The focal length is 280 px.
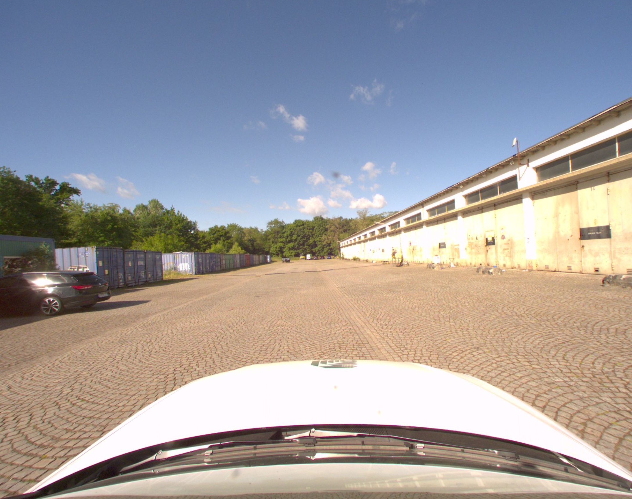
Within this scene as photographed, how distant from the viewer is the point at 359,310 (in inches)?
290

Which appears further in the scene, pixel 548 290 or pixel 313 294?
pixel 313 294

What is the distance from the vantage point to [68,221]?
131 feet

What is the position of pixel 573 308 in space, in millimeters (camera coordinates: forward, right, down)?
(5683, 5509, 1239)

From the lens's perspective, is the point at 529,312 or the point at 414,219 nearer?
the point at 529,312

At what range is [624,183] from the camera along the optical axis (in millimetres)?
8942

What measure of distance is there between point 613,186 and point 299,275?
61.0 feet

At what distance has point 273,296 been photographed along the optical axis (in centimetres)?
1107

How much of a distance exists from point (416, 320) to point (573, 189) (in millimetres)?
10273

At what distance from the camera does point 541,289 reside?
7963mm

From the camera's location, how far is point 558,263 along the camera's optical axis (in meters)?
11.5

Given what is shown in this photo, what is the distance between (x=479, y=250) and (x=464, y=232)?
198 cm

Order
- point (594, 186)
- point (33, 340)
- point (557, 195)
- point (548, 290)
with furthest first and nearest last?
1. point (557, 195)
2. point (594, 186)
3. point (548, 290)
4. point (33, 340)

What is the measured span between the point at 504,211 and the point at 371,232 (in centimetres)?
3187

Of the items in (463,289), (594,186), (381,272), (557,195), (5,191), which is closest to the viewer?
(463,289)

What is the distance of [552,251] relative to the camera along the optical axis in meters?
11.8

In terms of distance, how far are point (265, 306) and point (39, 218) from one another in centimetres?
4279

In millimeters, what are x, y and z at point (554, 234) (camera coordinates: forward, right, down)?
(11674, 10403, -635)

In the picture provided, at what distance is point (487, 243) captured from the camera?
1640 cm

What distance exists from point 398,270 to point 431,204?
22.4 feet

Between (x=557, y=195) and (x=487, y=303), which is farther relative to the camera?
(x=557, y=195)

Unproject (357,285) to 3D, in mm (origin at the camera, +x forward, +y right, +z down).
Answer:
(13236, 2000, 1707)

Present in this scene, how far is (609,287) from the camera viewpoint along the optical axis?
24.0 feet
